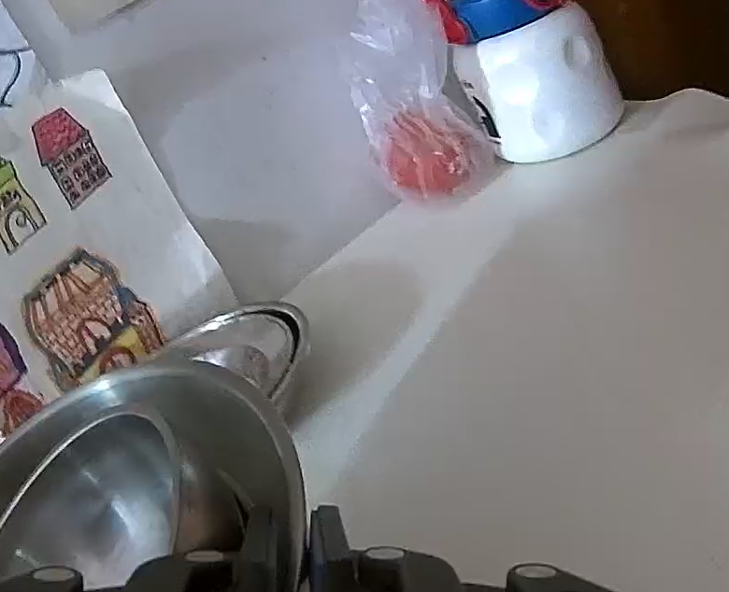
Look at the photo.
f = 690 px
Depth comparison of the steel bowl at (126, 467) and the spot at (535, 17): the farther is the spot at (535, 17).
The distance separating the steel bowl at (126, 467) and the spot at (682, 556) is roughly 18 cm.
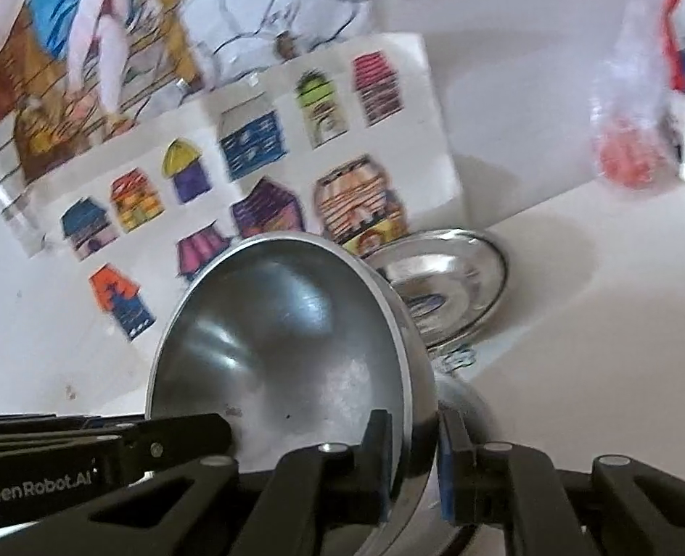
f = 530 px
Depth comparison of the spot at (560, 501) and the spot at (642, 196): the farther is the spot at (642, 196).
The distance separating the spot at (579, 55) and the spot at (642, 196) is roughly 16 cm.
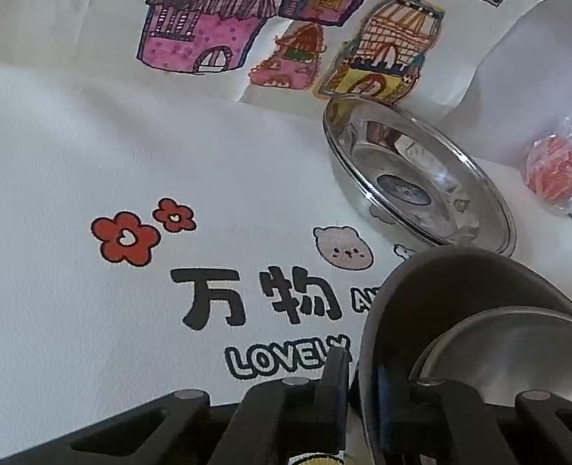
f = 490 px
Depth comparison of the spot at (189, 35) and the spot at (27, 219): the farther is the spot at (189, 35).
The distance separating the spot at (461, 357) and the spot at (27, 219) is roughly 19 cm.
